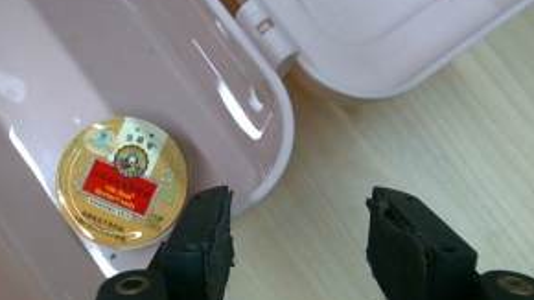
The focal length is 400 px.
Operator: How wide do my fingers need to spread to hold the round gold candy tin?
Robot: 0.068 metres
Operator: The round gold candy tin — depth?
Robot: 0.209 metres
Operator: How far is it from the round gold candy tin near (122, 177) over to the lid near (380, 26)?
Robot: 0.143 metres
Operator: What's the depth to the lid near (380, 26)?
Robot: 0.148 metres
